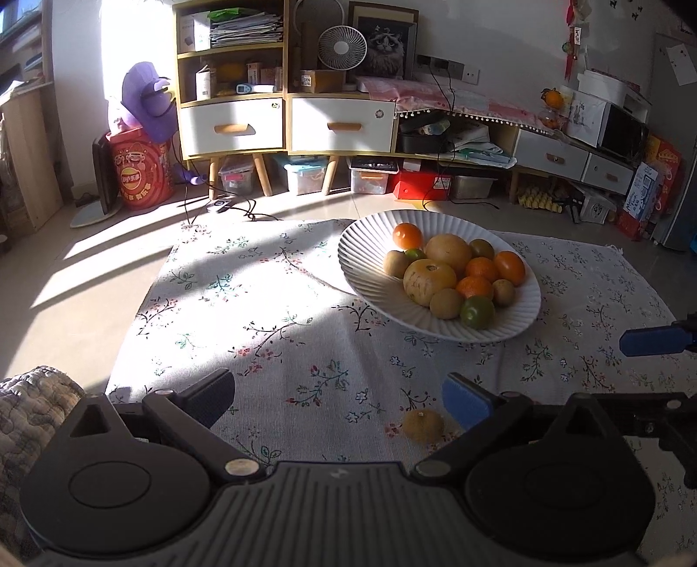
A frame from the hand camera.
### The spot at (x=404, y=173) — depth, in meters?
1.160 meters

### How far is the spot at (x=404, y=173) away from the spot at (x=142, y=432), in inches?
48.7 inches

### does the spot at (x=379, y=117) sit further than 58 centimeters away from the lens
yes

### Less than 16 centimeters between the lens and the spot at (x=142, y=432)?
yes

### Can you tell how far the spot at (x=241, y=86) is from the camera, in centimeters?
89.9 centimeters

